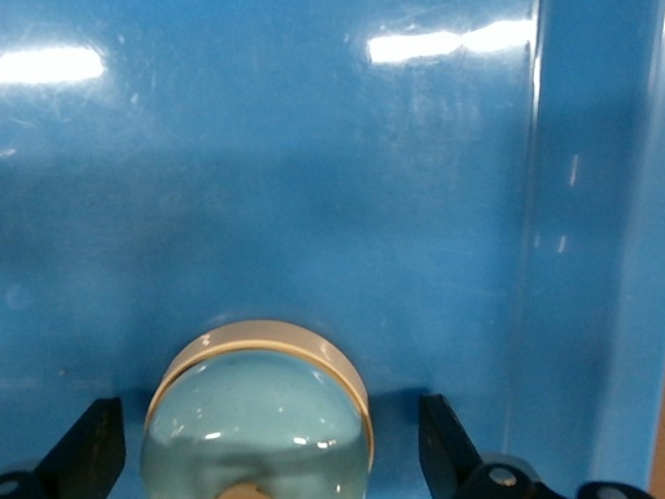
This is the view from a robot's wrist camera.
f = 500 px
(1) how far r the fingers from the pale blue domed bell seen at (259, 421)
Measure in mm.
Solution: Around 48 mm, I'd say.
